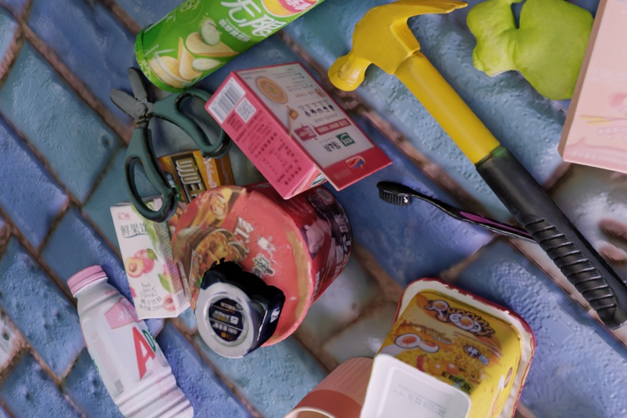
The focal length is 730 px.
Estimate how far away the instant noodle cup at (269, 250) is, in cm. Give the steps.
Edges: (171, 249), (351, 249)
Real size: about 15.8 cm
Size in pixels = 351 - 171 = 180 px
Depth = focal length * real size / size in pixels = 730 * 15.8 / 180 = 64.1 cm
